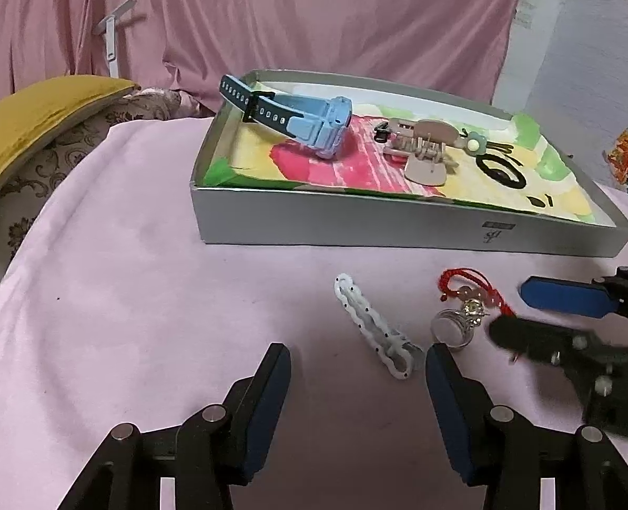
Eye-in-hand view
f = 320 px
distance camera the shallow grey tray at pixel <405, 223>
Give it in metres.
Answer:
0.161 metres
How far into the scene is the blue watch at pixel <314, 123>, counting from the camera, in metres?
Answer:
0.205 metres
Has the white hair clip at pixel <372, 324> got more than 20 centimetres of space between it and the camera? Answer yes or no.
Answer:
no
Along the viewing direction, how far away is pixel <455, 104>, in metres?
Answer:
0.351 metres
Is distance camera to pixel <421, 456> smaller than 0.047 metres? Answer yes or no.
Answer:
no
